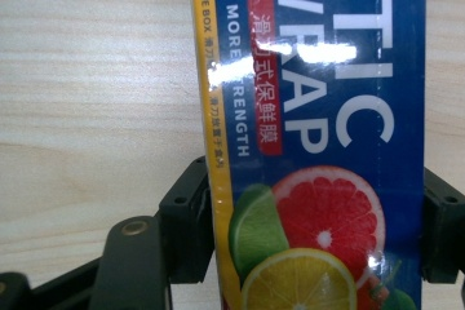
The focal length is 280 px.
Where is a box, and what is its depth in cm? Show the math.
Position in the image: (310, 65)
Edges: (207, 154), (423, 154)
Apparent span = 423 - 207 = 216 px
Actual span ≈ 4.5 cm
Depth = focal length · actual span / apparent span = 280 · 4.5 / 216 = 5.8 cm
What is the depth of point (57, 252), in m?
0.114
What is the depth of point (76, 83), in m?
0.105
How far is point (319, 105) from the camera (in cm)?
5.5
